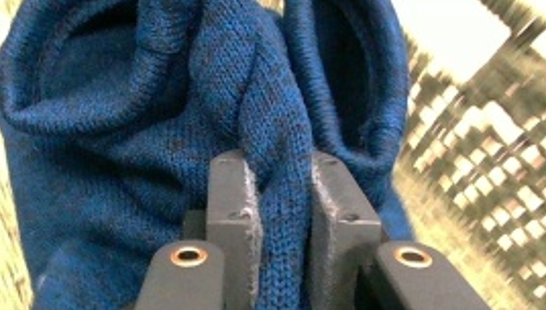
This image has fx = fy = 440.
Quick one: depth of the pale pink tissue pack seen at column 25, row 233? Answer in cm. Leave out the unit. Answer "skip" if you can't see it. skip
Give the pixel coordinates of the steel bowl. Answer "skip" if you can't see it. skip
how about the blue cloth seen at column 139, row 119, is it farther than 6 centimetres from the camera
Answer "skip" if you can't see it. Yep
What's the distance to point column 288, row 90 from the camera position? Answer in cm. Leave out the unit. 9.9
